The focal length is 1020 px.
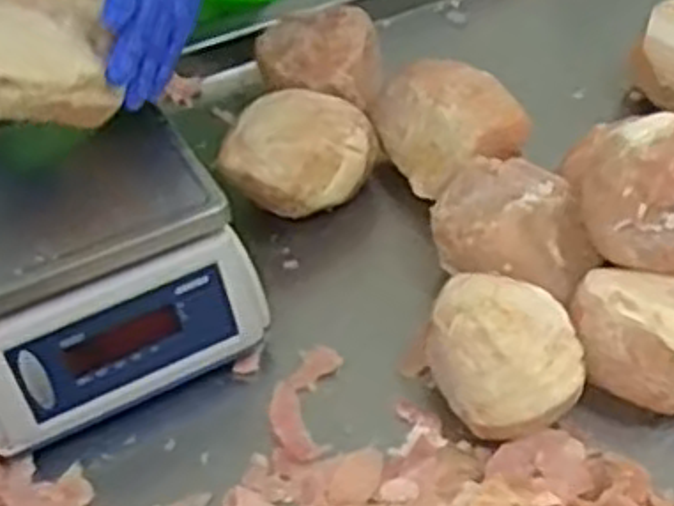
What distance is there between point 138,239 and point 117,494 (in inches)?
7.99

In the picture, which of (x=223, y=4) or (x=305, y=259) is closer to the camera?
(x=305, y=259)

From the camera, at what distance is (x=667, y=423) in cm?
79.8

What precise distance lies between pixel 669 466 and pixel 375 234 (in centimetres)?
37.0

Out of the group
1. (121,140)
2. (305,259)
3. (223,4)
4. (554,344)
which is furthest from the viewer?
(223,4)

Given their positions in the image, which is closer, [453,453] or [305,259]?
[453,453]

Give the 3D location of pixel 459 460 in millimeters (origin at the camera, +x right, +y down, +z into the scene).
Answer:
(94, 160, 773)

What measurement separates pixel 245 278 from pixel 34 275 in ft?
0.518

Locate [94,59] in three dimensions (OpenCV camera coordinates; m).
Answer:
(-0.170, -0.136, 0.774)

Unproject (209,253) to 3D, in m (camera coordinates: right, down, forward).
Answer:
(-0.094, 0.002, 0.794)

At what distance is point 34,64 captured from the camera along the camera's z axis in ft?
2.423

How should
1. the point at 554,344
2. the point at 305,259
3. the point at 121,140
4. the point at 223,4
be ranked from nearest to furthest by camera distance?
the point at 554,344 → the point at 121,140 → the point at 305,259 → the point at 223,4

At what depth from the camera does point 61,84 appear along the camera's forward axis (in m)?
0.740

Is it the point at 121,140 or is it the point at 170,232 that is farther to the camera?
the point at 121,140

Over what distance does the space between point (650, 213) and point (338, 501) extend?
0.328m

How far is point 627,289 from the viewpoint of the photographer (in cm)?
78.0

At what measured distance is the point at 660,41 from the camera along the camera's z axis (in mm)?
1025

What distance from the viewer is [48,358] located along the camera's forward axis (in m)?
0.765

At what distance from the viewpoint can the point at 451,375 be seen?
2.536 ft

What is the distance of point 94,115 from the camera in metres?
0.780

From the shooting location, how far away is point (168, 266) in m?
0.782

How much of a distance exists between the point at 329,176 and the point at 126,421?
279 mm

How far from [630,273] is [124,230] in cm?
39.2
